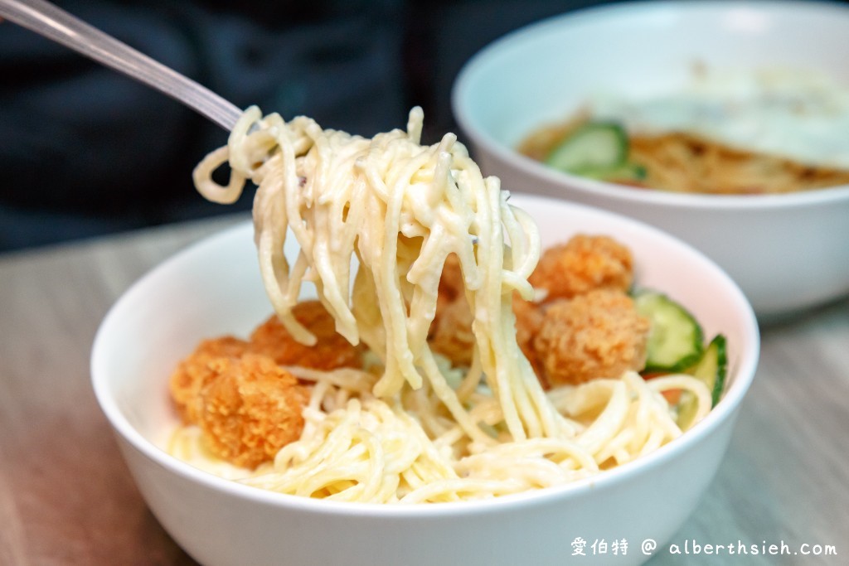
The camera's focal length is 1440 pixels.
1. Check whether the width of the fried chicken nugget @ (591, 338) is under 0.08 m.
yes
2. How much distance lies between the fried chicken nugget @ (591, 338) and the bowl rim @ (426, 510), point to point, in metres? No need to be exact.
0.11
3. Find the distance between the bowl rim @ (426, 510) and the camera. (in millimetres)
364
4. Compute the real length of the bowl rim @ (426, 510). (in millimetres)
174
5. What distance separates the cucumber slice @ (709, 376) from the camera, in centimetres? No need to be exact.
44
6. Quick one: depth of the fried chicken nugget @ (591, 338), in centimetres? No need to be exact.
45
